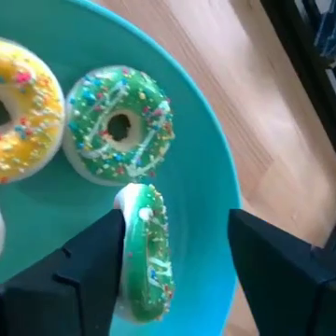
The lateral shift required before the jaws line up with the flat green donut located at (120, 126) is 2.4 centimetres to the left.
The gripper's remaining advance to be level with the flat green donut located at (120, 126) is 2.9 centimetres.
In the end effector's frame, the flat green donut located at (120, 126)'s up/down displacement from the approach line is 2.8 centimetres up.
